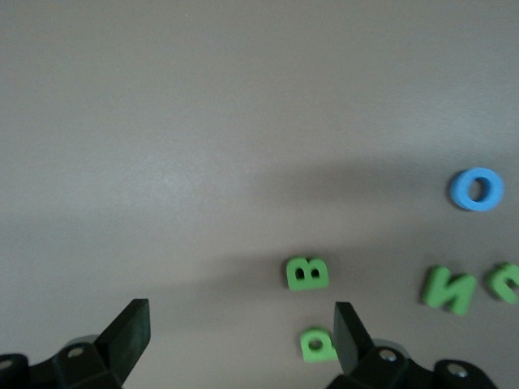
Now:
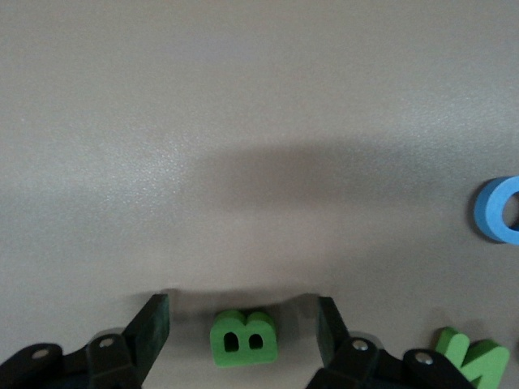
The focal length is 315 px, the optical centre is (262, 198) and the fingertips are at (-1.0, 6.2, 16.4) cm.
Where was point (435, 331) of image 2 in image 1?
[428, 267]
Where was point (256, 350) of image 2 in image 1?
[315, 279]
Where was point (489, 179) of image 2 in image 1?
[459, 170]
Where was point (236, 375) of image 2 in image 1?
[301, 297]
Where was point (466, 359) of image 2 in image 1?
[449, 284]
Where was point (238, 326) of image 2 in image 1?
[303, 264]
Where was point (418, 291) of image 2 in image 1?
[416, 242]
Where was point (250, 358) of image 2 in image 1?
[311, 285]
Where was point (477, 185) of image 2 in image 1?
[451, 174]
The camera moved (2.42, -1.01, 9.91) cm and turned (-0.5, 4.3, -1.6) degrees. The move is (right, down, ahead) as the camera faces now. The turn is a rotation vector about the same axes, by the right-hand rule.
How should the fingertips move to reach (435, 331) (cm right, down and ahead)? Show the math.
Match in image 1: (428, 267)
Lens distortion: small
Corrected for the turn = (428, 267) rotated by (0.5, -4.3, 1.6) degrees = (397, 266)
Parallax in y = 266 − 331 = -65 px
Pixels from centre = 266 − 198 = 68 px
Depth = (focal length × move down − pixels from centre × move ahead) ÷ parallax = (315 × (-1.01) − 68 × 9.91) ÷ (-65) = (-318.15 − 673.88) ÷ (-65) = -992.03 ÷ (-65) = 15.3 cm
Right of the camera ≈ 8.5 cm
Down from the camera ≈ 6.6 cm
From the fingertips = (right, down, depth) − fingertips = (8.5, 6.6, 15.3) − (-1.0, 6.2, 16.4) = (9.5, 0.4, -1.1) cm
Between the fingers? no
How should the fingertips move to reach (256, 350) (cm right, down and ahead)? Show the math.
Match in image 1: (315, 279)
Lens distortion: small
Corrected for the turn = (315, 279) rotated by (0.5, -4.3, 1.6) degrees = (289, 276)
Parallax in y = 276 − 350 = -74 px
Pixels from centre = 276 − 198 = 78 px
Depth = (focal length × move down − pixels from centre × move ahead) ÷ parallax = (315 × (-1.01) − 78 × 9.91) ÷ (-74) = (-318.15 − 772.98) ÷ (-74) = -1091.13 ÷ (-74) = 14.7 cm
Right of the camera = (x − centre x) × depth ÷ focal length = (256 − 262) × 14.7 ÷ 315 = -0.3 cm
Down from the camera = (y − centre y) × depth ÷ focal length = (350 − 198) × 14.7 ÷ 315 = 7.1 cm
From the fingertips = (right, down, depth) − fingertips = (-0.3, 7.1, 14.7) − (-1.0, 6.2, 16.4) = (0.7, 0.9, -1.7) cm
Between the fingers? yes
